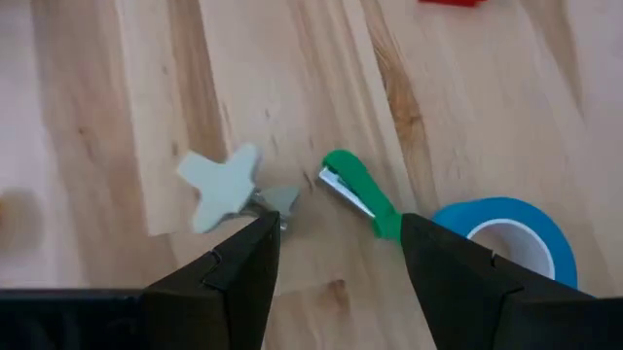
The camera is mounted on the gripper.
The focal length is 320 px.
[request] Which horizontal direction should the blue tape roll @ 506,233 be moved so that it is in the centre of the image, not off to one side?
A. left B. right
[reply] A
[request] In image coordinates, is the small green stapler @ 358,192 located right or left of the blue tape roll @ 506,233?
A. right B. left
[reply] B
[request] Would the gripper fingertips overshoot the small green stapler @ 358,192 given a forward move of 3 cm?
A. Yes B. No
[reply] B
